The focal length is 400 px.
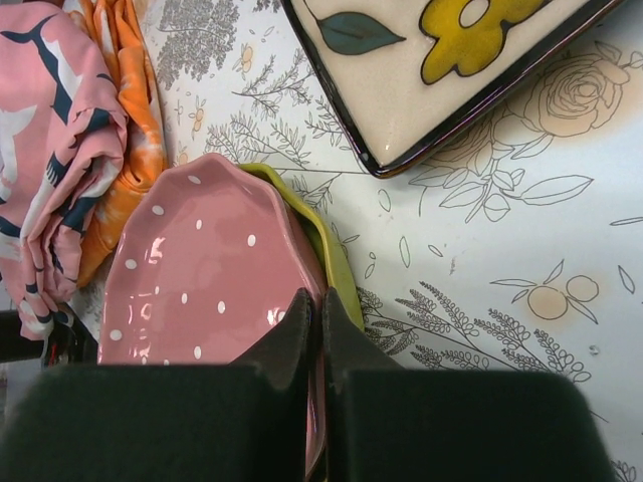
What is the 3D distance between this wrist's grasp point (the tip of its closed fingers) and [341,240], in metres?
0.04

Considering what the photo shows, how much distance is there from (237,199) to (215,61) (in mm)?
130

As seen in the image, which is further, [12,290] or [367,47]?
[12,290]

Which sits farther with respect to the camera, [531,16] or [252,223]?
[252,223]

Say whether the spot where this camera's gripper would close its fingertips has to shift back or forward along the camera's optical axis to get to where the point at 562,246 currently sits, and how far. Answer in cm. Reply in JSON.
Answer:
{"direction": "back", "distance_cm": 2.5}

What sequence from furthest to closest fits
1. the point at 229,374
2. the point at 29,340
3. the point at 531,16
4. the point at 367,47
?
the point at 29,340, the point at 367,47, the point at 531,16, the point at 229,374

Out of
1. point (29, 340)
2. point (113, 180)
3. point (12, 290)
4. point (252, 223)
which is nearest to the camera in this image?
point (252, 223)

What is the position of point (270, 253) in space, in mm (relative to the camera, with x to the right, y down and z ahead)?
(-24, 4, 184)

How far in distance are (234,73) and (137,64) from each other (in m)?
0.13

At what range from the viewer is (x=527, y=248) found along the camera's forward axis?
131 millimetres

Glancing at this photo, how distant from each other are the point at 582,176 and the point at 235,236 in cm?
15.0

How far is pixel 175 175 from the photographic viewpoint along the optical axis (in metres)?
0.22

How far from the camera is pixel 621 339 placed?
0.369 ft

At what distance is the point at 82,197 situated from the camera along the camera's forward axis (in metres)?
0.29

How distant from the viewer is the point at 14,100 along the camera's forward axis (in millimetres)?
333

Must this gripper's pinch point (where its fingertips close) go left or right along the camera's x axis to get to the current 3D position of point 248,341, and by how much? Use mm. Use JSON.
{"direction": "left", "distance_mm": 34}

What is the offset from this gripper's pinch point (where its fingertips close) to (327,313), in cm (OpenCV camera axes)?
(0.3, 0.1, -3.4)

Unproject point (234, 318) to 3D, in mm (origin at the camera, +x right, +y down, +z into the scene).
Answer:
(-44, 37, 198)

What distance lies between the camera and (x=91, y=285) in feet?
1.37

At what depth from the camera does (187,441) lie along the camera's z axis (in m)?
0.03

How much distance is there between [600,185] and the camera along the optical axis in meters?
0.12

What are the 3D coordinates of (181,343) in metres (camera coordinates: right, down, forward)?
(-0.079, 0.056, 0.222)

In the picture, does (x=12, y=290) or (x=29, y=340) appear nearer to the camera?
(x=12, y=290)

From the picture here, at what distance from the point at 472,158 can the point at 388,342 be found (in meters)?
0.08

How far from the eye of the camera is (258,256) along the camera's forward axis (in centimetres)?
19.0

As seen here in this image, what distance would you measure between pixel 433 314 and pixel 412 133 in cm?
6.9

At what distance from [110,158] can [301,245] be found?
0.20m
